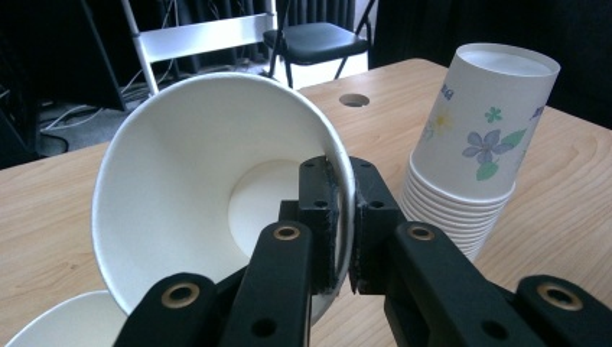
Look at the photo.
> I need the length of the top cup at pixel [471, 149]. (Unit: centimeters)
9.5 cm
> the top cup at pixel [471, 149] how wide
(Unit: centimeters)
5.5 cm
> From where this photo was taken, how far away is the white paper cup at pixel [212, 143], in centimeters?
14.5 cm
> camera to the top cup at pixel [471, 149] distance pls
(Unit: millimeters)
182 mm
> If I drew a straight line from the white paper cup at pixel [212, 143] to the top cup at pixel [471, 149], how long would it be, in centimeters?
14.4 cm
